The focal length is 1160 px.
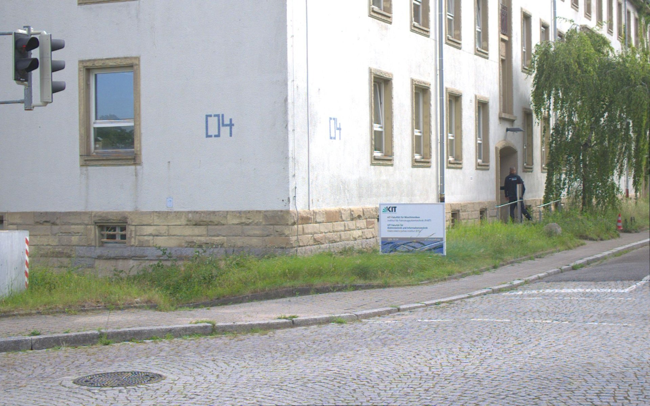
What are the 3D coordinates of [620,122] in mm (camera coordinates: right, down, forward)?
(10049, -2560, 39117)

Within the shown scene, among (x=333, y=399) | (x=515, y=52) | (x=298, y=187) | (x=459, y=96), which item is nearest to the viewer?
(x=333, y=399)

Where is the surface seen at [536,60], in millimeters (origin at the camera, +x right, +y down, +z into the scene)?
(7670, -4949, 41719)

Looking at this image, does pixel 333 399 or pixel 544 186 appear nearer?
pixel 333 399

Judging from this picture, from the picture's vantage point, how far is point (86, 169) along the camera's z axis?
987 inches

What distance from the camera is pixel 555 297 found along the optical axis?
1672cm

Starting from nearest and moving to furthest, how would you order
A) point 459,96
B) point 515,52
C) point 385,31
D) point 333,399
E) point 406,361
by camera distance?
1. point 333,399
2. point 406,361
3. point 385,31
4. point 459,96
5. point 515,52

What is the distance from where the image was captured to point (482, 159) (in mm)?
34840

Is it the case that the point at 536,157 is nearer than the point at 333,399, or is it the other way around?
the point at 333,399

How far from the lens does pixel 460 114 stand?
33649mm

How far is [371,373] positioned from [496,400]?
1.62 m

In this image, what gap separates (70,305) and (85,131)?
1099 cm

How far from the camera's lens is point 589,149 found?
131ft

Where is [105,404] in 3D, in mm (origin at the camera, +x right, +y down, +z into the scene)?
(-1608, 1514, 8581)

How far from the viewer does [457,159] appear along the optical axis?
1277 inches

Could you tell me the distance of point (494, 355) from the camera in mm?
10712

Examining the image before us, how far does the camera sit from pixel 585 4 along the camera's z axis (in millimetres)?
49009

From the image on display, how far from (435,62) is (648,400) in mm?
22948

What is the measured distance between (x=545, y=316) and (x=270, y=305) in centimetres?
444

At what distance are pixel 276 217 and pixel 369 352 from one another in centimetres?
1201

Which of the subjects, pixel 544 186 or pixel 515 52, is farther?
pixel 544 186

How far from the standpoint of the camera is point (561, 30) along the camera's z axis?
4492 centimetres

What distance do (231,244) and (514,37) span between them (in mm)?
18208
